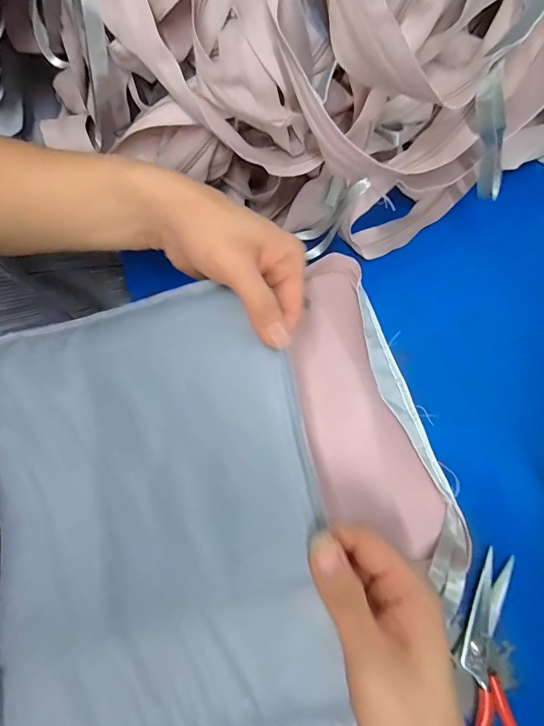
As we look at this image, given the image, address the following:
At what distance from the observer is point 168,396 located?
0.280 meters

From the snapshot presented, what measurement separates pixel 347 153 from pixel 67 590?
336 mm

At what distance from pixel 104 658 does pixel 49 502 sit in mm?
101

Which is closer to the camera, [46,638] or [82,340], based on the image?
[46,638]

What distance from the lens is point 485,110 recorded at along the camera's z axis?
0.284m

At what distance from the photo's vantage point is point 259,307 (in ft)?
0.845

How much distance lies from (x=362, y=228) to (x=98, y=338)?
0.963ft

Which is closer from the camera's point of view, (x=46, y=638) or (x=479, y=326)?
(x=46, y=638)

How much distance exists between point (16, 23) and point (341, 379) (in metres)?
0.430

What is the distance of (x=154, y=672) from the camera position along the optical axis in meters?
0.251

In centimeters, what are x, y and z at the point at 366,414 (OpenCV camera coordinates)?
(9.7, 5.3, 40.7)

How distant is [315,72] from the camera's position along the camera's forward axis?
11.43 inches

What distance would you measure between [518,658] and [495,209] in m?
0.503

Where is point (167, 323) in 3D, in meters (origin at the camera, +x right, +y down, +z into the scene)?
(-0.074, -0.028, 0.281)

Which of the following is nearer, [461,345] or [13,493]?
[13,493]

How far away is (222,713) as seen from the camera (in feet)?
0.818

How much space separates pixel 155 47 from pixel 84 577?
336mm

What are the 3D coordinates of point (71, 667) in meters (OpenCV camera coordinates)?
(-0.121, 0.183, 0.238)

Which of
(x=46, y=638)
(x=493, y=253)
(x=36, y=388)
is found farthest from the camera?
(x=493, y=253)

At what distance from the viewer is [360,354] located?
16.43 inches

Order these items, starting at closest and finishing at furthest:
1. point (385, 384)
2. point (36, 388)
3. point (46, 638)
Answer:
1. point (46, 638)
2. point (36, 388)
3. point (385, 384)

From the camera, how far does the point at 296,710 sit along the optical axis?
0.794 feet

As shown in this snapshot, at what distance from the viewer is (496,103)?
0.282m
